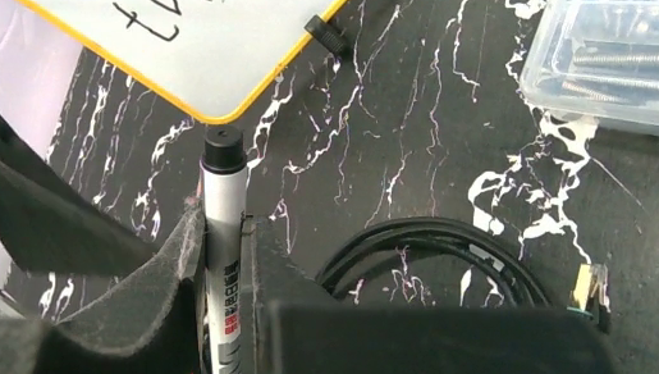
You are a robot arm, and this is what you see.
How far off is the spot at [530, 228] from whoever took this picture (centimetres)? 29.9
Range to the spot at [232, 173] (centimetres)? 12.0
Can you tell how far the spot at [154, 302] is from the camera (centimetres)? 8.3
Depth estimate for the spot at [156, 37], please. In centimetres, please. 38.1
Tell me the distance between the camera and the spot at [314, 96]. In centimetres, please. 41.4
I need to know: is the spot at [573, 232] over 64cm from the camera? Write 1 for yes and 0 for no. 0
